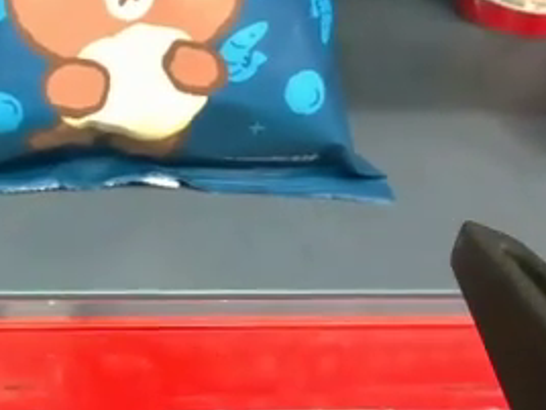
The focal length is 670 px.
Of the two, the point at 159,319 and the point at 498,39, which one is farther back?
the point at 498,39
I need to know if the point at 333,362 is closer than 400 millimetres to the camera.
yes
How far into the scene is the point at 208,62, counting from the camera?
about 252 millimetres
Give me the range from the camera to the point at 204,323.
about 236 millimetres
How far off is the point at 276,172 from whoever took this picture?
about 297 millimetres
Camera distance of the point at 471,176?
about 321 millimetres
